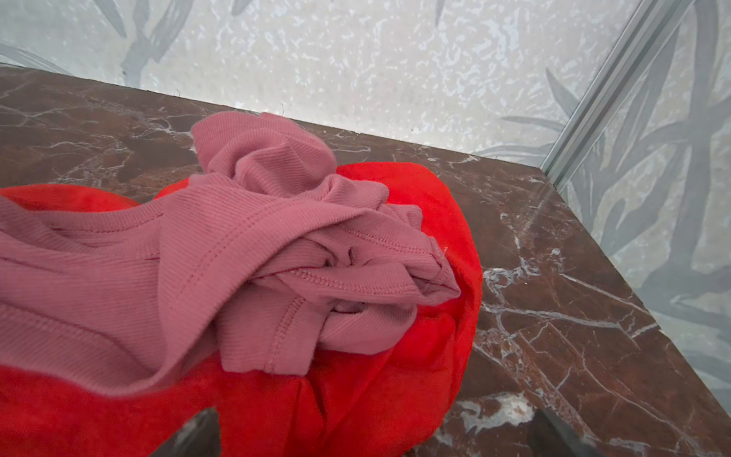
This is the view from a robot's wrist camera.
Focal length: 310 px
Estimate how far from the lens the dusty-rose cloth @ (179, 263) is. Answer in centimetres. Round it. Answer in JSON.
Answer: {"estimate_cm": 12}
What's the depth of pixel (550, 415) in this frame? Answer in centimetres. Round it. Answer in JSON.
Answer: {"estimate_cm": 8}
Does the gap between the lens and the bright red cloth @ (371, 397) exceed 6 cm? Answer in JSON.
Answer: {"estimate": true}
Kindly provide the distance between the bright red cloth @ (371, 397) and pixel (655, 85). Answer in centimetres. Round it. Answer in JSON.
Answer: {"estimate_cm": 47}
